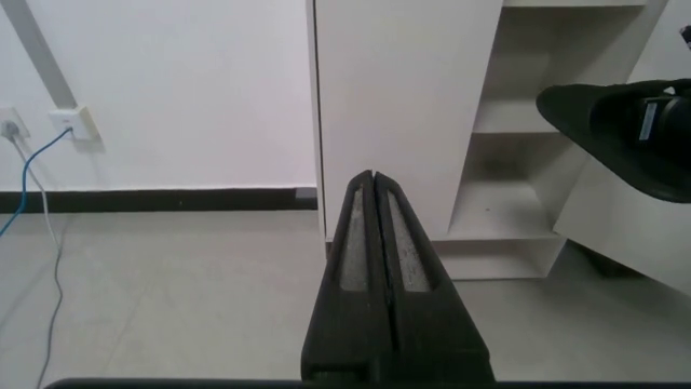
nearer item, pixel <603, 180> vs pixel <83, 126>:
Pixel <603, 180>
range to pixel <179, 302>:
57 cm
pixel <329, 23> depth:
34 cm
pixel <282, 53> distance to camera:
55 cm
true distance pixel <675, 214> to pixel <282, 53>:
57 cm
